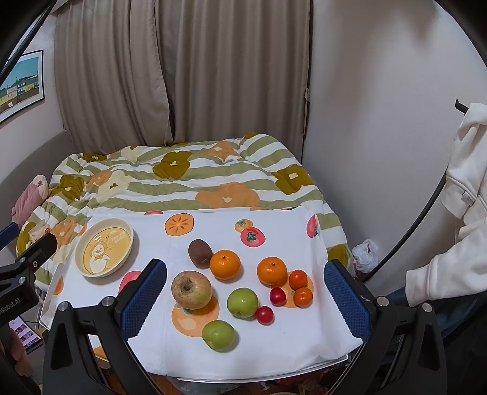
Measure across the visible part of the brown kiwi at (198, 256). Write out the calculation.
Actual size ≈ 5.6 cm
Edge pixels: (195, 266), (204, 241)
Size in the image = sqrt((204 - 195)^2 + (266 - 241)^2) = 27 px
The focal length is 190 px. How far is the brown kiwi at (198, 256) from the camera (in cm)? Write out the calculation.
Depth = focal length * actual size / size in the image = 190 * 5.6 / 27 = 39.4 cm
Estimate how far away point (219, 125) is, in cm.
132.2
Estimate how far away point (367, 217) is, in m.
0.74
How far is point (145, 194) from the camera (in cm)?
86.6
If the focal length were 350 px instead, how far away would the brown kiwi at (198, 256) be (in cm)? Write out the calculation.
Depth = focal length * actual size / size in the image = 350 * 5.6 / 27 = 72.6 cm
